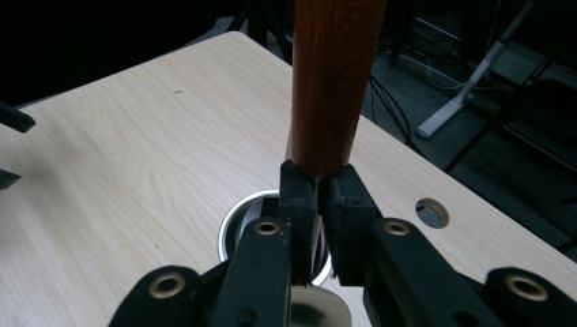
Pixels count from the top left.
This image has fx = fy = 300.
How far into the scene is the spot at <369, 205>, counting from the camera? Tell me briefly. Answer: It's 0.078 m away.
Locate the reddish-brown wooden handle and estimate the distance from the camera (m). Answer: <331, 82>, 0.071 m
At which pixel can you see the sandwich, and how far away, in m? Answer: I can't spot any sandwich.
